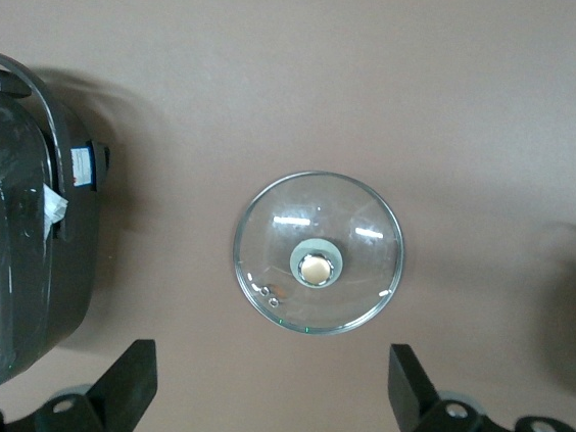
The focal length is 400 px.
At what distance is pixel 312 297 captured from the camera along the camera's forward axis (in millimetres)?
579

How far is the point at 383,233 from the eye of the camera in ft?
1.80

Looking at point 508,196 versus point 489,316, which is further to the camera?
point 489,316

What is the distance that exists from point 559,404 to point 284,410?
0.41 m

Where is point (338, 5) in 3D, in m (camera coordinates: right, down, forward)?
(0.064, -0.267, 0.498)

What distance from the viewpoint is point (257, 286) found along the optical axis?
0.58 metres

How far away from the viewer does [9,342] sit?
16.58 inches

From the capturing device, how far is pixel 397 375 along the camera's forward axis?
0.453ft

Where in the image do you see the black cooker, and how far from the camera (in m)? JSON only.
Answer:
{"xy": [19, 274], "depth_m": 0.409}

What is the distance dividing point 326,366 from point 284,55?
0.45 m

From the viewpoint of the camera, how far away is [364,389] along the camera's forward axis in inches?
23.70

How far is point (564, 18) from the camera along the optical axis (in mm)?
477

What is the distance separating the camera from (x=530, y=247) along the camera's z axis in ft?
1.76

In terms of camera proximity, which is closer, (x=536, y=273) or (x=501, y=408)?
(x=536, y=273)

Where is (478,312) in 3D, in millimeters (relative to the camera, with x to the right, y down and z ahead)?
(275, 139, 561)

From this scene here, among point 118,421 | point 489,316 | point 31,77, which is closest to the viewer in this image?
point 118,421

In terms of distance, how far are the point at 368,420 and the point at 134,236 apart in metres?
0.46

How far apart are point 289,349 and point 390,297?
17.2cm
